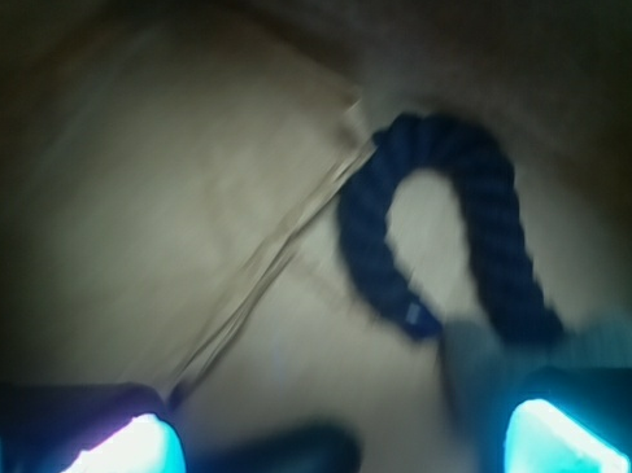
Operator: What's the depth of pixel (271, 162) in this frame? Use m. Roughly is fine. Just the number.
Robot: 0.14
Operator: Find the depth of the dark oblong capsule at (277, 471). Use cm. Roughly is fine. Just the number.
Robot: 12
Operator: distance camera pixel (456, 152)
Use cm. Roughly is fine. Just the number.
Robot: 14
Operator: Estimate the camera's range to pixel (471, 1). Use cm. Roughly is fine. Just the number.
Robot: 12
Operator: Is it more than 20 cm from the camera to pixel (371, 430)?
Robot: nope
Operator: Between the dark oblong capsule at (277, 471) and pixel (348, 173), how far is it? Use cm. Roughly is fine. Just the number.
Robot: 9
